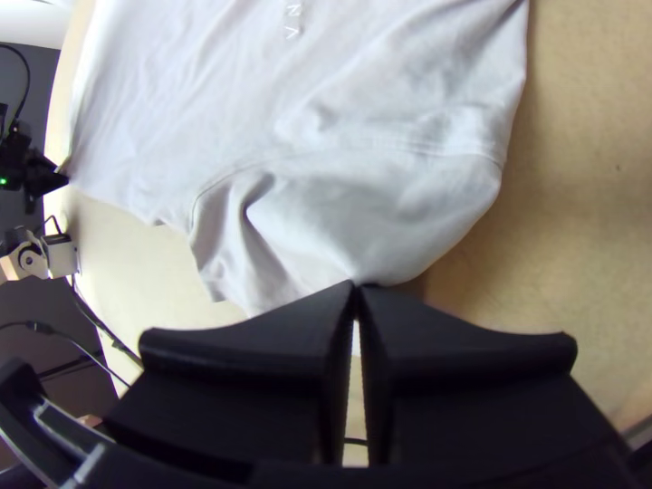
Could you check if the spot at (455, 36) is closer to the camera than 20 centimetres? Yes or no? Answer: yes
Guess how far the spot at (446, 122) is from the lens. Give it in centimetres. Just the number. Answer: 12.8
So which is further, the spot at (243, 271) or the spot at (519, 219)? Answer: spot at (243, 271)
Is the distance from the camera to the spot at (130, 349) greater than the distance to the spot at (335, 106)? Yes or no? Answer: yes
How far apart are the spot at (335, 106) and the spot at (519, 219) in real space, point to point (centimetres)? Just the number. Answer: 11.5
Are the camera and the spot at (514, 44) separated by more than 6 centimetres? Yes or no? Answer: yes
